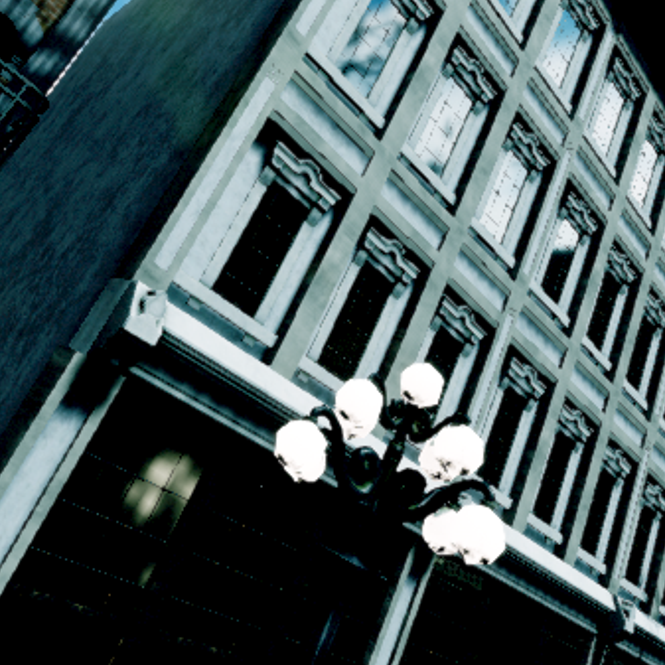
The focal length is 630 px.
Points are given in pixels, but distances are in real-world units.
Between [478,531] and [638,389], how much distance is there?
10.7 m

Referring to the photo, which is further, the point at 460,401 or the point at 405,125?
the point at 460,401

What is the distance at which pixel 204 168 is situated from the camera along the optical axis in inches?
231

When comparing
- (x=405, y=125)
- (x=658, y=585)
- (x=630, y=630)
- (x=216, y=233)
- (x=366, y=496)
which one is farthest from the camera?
(x=658, y=585)

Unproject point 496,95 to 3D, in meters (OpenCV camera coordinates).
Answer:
(2.39, -3.50, 8.98)

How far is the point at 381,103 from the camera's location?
756 cm

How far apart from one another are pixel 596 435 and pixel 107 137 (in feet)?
30.9

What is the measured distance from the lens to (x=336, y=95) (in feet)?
23.2

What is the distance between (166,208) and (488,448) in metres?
5.96

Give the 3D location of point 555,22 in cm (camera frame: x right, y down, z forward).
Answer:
(362, -507, 983)

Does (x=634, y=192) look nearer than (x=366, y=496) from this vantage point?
No

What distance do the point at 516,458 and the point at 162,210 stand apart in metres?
6.68

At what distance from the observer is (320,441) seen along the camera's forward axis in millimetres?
3127

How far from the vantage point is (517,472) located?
10004mm

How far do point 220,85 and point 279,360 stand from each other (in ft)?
10.7

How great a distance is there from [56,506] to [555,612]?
8.13m

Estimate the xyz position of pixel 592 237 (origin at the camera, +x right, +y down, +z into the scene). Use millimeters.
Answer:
(4454, -1702, 11013)

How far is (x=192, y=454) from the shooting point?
6.34 meters

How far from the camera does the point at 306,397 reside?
683cm

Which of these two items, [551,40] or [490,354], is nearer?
[490,354]

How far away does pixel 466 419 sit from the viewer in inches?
134

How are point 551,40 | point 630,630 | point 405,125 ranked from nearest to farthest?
point 405,125, point 551,40, point 630,630

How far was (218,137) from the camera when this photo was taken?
5.94 m
